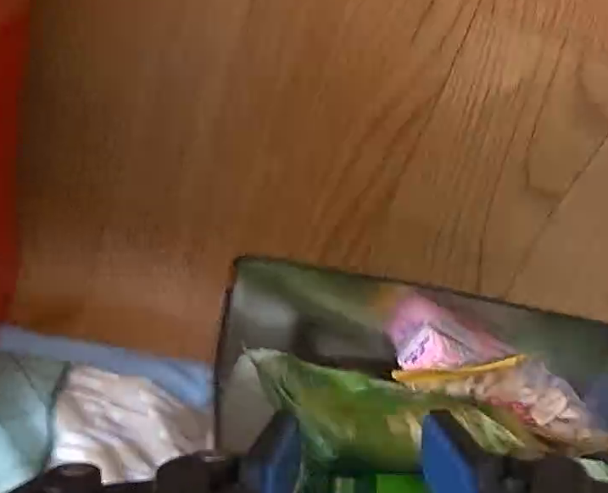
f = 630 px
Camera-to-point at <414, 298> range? 259 mm
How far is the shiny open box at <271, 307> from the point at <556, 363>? 128 mm
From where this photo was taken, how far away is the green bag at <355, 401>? 190 mm
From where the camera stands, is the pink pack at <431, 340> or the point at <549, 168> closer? The pink pack at <431, 340>
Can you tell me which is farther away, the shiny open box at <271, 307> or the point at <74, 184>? The point at <74, 184>
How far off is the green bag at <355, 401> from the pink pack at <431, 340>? 62 mm
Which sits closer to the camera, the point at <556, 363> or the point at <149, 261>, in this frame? The point at <556, 363>
